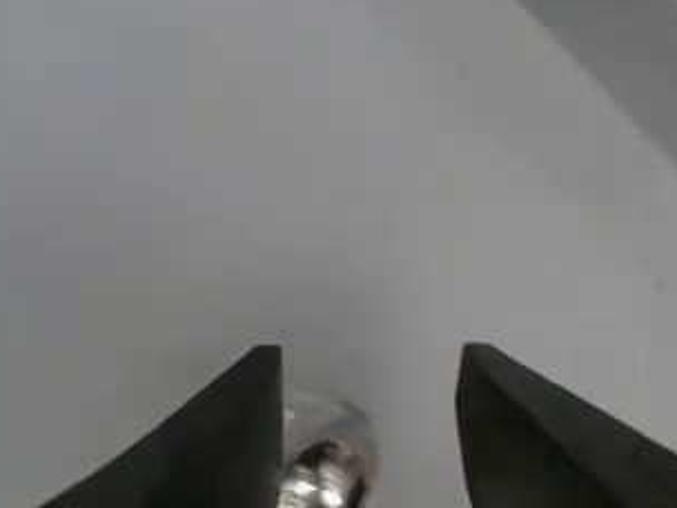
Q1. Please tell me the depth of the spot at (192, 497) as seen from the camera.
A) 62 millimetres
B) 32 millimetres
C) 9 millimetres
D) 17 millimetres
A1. A

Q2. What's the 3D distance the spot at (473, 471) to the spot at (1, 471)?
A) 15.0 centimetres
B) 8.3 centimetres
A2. B

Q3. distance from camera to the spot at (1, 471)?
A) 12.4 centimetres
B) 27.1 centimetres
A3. A

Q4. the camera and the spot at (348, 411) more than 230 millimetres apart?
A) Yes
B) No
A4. B

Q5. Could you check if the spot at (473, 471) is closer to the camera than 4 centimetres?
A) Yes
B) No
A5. B

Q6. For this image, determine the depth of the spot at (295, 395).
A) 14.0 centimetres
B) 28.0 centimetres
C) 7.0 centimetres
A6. A

